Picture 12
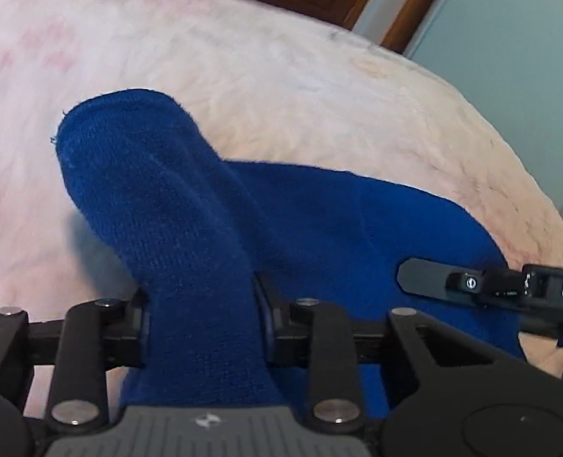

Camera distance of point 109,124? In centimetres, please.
~13.9 cm
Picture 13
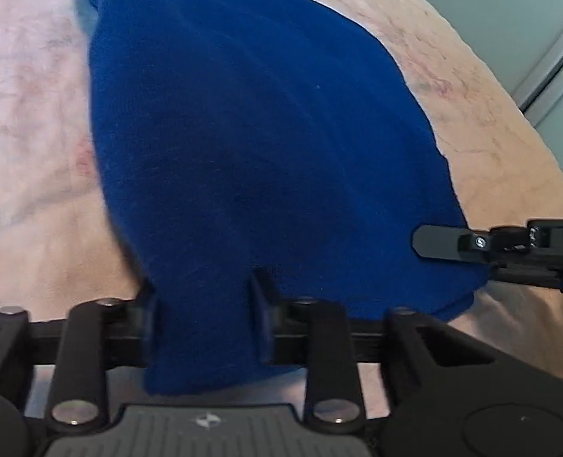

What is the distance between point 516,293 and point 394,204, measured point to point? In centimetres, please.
~13.5 cm
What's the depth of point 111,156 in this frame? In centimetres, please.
~13.7 cm
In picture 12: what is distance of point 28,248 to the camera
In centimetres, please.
~16.2 cm
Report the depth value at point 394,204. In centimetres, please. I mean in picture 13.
~24.2 cm
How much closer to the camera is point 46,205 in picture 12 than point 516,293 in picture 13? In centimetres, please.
11.0 cm
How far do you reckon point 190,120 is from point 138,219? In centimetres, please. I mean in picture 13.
~4.4 cm
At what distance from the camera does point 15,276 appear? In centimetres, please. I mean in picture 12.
~15.1 cm
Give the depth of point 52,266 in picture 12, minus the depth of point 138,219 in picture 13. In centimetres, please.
3.4 cm
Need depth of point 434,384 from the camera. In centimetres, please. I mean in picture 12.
~7.1 cm
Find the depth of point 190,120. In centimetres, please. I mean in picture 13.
~15.2 cm
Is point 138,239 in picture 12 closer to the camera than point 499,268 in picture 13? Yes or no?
Yes
